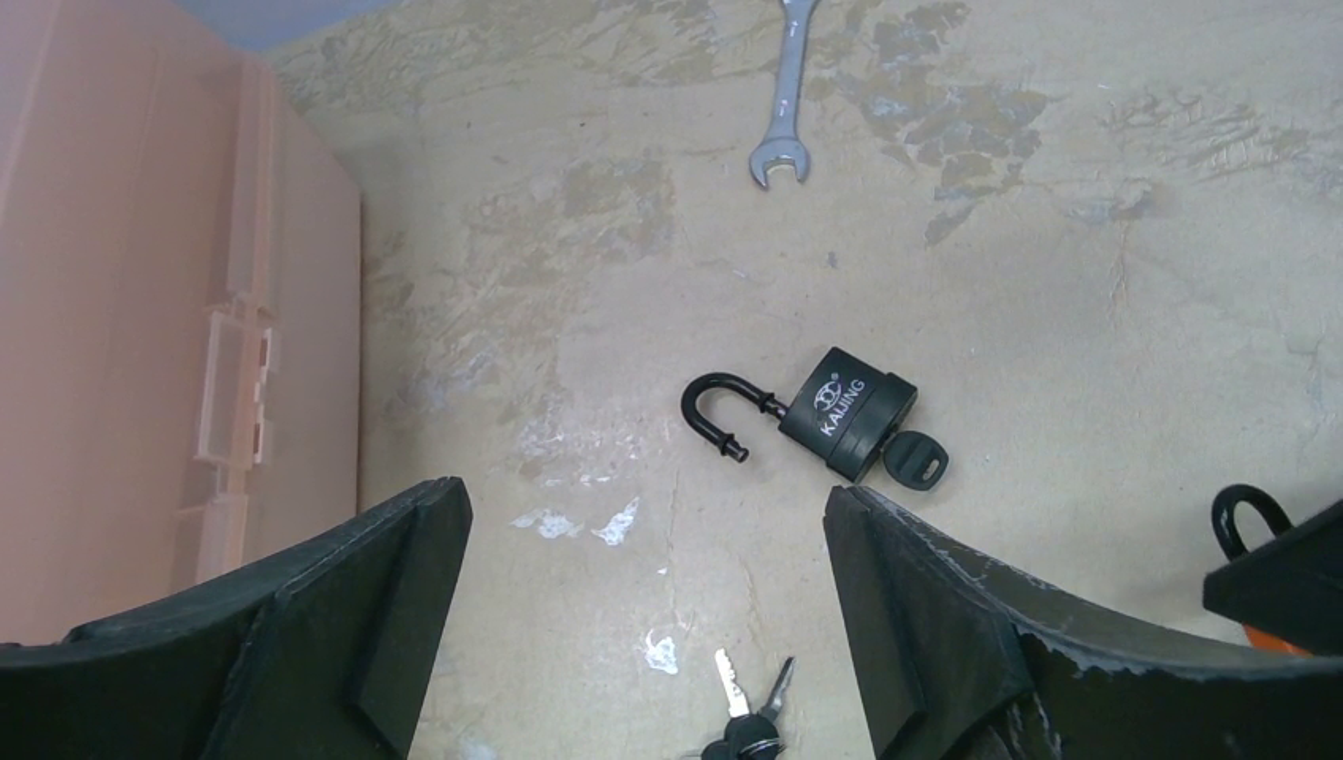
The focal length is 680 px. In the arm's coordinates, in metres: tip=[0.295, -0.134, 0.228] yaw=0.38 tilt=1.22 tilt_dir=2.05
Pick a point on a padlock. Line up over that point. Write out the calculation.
Padlock: pixel (851, 407)
Going straight down, the gripper lands at: (763, 584)
Error right in the picture ≈ 0.049 m
Error up in the picture ≈ 0.080 m
Picture right, in the arm's axes = (cos(yaw), sin(yaw)) = (cos(0.38), sin(0.38)) = (0.929, 0.371)
Picture up, in the arm's axes = (-sin(yaw), cos(yaw)) = (-0.371, 0.929)
Move = error right * picture right + error up * picture up = 0.049 * (0.929, 0.371) + 0.080 * (-0.371, 0.929) = (0.016, 0.092) m
Target = tip + move = (0.295, -0.134) + (0.016, 0.092) = (0.311, -0.042) m
Distance to move = sqrt(0.016^2 + 0.092^2) = 0.093 m
Lined up to begin with (within 0.02 m)? 0.093 >= 0.02, so no
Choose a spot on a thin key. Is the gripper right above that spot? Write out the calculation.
Thin key: pixel (738, 708)
Going straight down, the gripper lands at: (763, 584)
Error right in the picture ≈ -0.014 m
Error up in the picture ≈ -0.058 m
Picture right, in the arm's axes = (cos(yaw), sin(yaw)) = (cos(0.38), sin(0.38)) = (0.929, 0.371)
Picture up, in the arm's axes = (-sin(yaw), cos(yaw)) = (-0.371, 0.929)
Move = error right * picture right + error up * picture up = -0.014 * (0.929, 0.371) + (-0.058) * (-0.371, 0.929) = (0.009, -0.059) m
Target = tip + move = (0.295, -0.134) + (0.009, -0.059) = (0.304, -0.193) m
Distance to move = sqrt(0.009^2 + (-0.059)^2) = 0.060 m
Lined up (within 0.02 m)? 0.060 >= 0.02, so no
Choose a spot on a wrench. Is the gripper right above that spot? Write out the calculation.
Wrench: pixel (781, 151)
Going straight down, the gripper lands at: (763, 584)
Error right in the picture ≈ 0.022 m
Error up in the picture ≈ 0.253 m
Picture right, in the arm's axes = (cos(yaw), sin(yaw)) = (cos(0.38), sin(0.38)) = (0.929, 0.371)
Picture up, in the arm's axes = (-sin(yaw), cos(yaw)) = (-0.371, 0.929)
Move = error right * picture right + error up * picture up = 0.022 * (0.929, 0.371) + 0.253 * (-0.371, 0.929) = (-0.073, 0.243) m
Target = tip + move = (0.295, -0.134) + (-0.073, 0.243) = (0.222, 0.109) m
Distance to move = sqrt((-0.073)^2 + 0.243^2) = 0.254 m
Lined up (within 0.02 m)? 0.254 >= 0.02, so no
